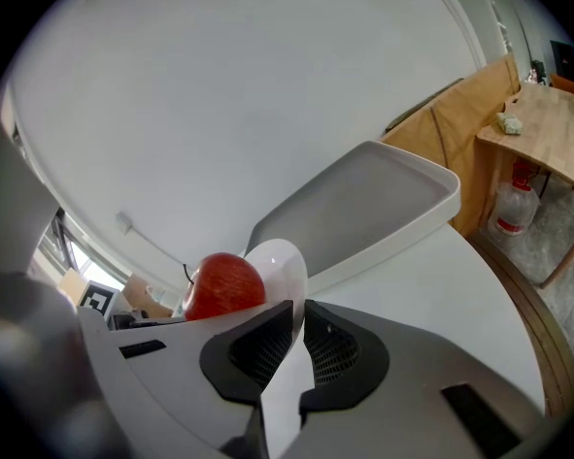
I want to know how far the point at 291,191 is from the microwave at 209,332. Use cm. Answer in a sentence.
I can't tell, because I don't see any microwave.
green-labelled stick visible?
No.
